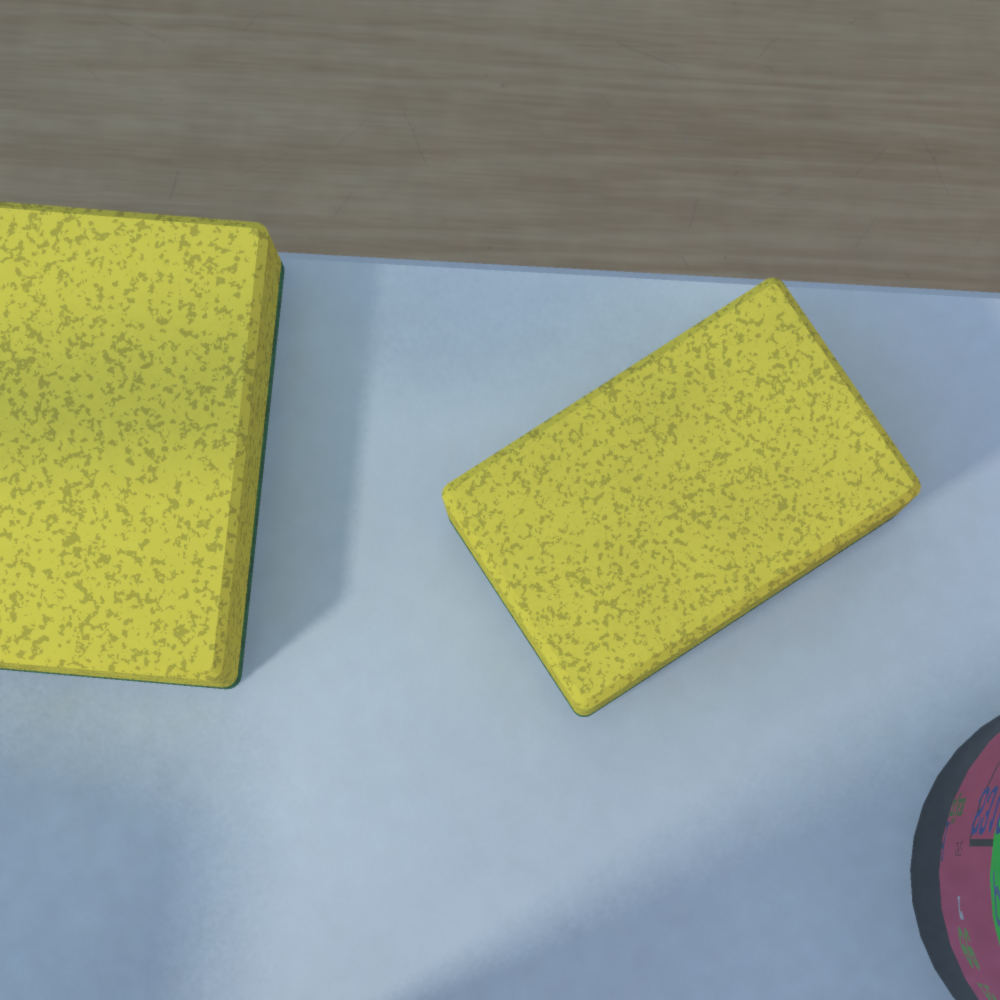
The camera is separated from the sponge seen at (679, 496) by fifty centimetres.
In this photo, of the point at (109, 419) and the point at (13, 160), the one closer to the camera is the point at (109, 419).
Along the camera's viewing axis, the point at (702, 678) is fifty-three centimetres out.
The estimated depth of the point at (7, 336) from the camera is fifty-one centimetres.
